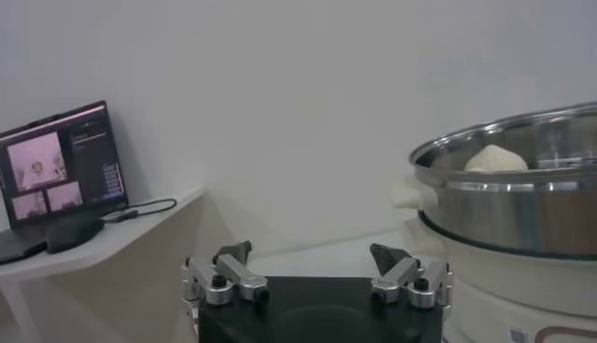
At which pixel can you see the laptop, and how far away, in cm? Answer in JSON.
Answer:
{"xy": [62, 176], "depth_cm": 73.9}

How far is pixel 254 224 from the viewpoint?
74.3cm

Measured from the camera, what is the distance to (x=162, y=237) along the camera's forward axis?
0.780 m

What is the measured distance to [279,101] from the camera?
0.677 meters

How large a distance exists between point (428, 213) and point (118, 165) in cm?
68.8

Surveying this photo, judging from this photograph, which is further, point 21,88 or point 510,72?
point 21,88

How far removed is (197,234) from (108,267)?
28.2 cm

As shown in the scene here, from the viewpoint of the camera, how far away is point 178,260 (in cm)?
79.0

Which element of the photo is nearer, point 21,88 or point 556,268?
point 556,268

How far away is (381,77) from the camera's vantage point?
63.9cm

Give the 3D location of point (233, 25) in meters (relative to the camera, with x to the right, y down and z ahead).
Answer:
(-0.143, -0.317, 0.658)

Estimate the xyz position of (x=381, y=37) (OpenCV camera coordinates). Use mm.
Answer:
(166, -276, 624)

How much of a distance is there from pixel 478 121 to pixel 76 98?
92.2 centimetres

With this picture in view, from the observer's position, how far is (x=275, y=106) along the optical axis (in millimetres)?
680

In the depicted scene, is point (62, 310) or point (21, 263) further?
point (62, 310)

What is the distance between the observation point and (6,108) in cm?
77.3

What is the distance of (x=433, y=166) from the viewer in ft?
1.372

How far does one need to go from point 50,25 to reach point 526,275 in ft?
3.274
